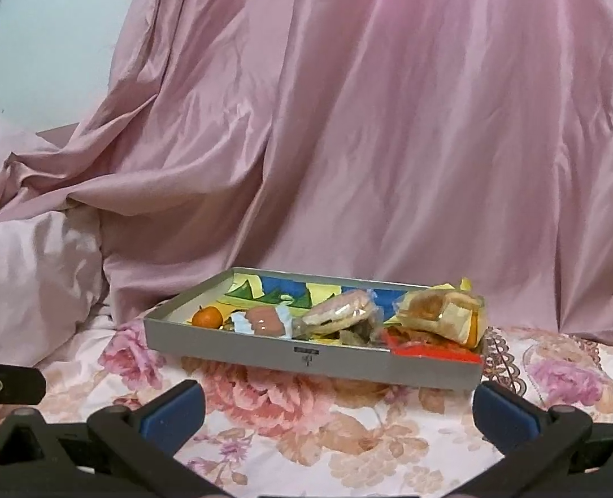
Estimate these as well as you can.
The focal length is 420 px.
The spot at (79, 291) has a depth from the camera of 52 centimetres.
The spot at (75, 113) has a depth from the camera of 90 centimetres.
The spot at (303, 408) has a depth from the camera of 41 centimetres.
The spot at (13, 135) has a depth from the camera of 73 centimetres.
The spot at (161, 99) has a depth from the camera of 65 centimetres.
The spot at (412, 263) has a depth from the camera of 68 centimetres.
